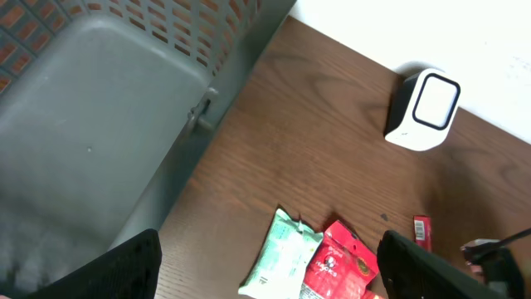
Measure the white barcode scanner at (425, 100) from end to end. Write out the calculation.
Actual size ≈ 14.0 cm
Edges: (409, 148), (437, 69)
Apparent size = √((437 − 409)² + (148 − 69)²) = 84 px
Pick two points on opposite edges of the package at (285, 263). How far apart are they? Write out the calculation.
Actual size ≈ 6.9 cm
Edges: (260, 251), (304, 272)
Apparent size = √((304 − 260)² + (272 − 251)²) = 49 px
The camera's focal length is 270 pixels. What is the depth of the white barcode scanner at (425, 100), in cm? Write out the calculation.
Distance from the camera = focal length × actual size ÷ apparent size = 270 × 14.0 ÷ 84 = 45.0 cm
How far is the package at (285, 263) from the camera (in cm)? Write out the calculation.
Distance from the camera = focal length × actual size ÷ apparent size = 270 × 6.9 ÷ 49 = 38.0 cm
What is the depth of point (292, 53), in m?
0.486
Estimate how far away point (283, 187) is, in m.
0.438
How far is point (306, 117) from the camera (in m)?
0.470
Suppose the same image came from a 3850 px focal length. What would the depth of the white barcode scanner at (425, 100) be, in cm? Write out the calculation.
Distance from the camera = focal length × actual size ÷ apparent size = 3850 × 14.0 ÷ 84 = 641.7 cm
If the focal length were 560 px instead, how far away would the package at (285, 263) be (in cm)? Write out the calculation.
Distance from the camera = focal length × actual size ÷ apparent size = 560 × 6.9 ÷ 49 = 78.9 cm
